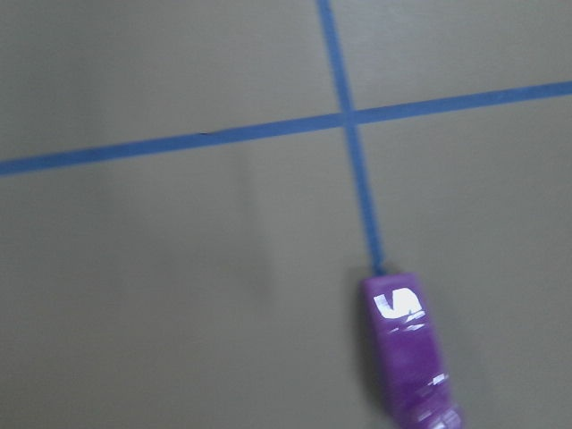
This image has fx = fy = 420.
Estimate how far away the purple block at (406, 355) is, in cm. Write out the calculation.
True span ~ 3.7 cm
Opposite edges: (379, 364), (438, 346)
Apparent span = sqrt((438 - 379)**2 + (364 - 346)**2) = 62 px
Distance from the camera = focal length * true span / apparent span = 420 * 3.7 / 62 = 25.1 cm
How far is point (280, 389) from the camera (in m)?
0.269
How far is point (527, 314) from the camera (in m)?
0.277
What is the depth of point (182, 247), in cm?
27.7
